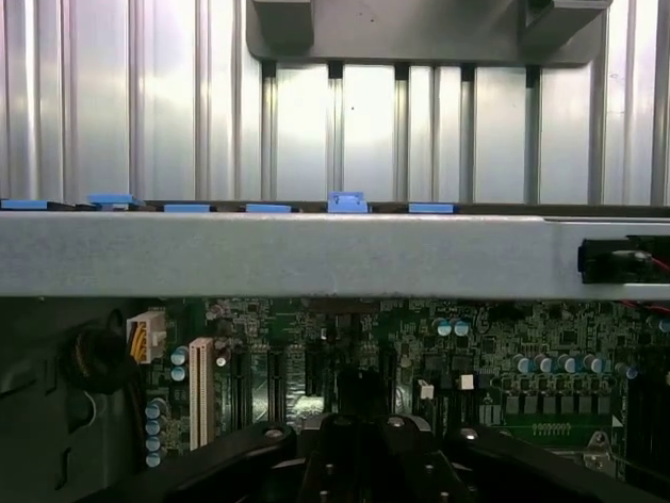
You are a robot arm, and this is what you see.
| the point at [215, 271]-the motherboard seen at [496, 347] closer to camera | the point at [215, 271] |
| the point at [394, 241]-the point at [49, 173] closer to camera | the point at [394, 241] |
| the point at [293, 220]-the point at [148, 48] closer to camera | the point at [293, 220] |
